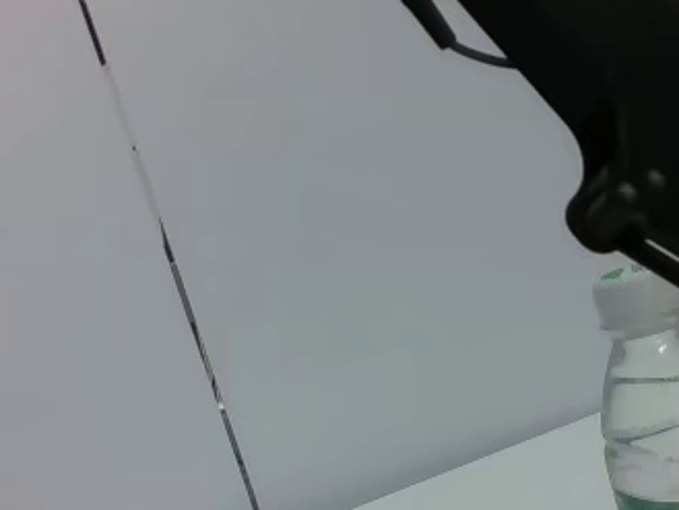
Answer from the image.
The z-distance from the camera to the surface at 89,176 is 86.3 cm.
From the viewpoint of this photo, the surface at 27,473 is 86.1 cm away.
In the real scene, the surface at 457,504 and the surface at 203,182 are separated by 28.3 cm, point to point.
The distance from the camera to the surface at 151,484 is 88.3 cm.
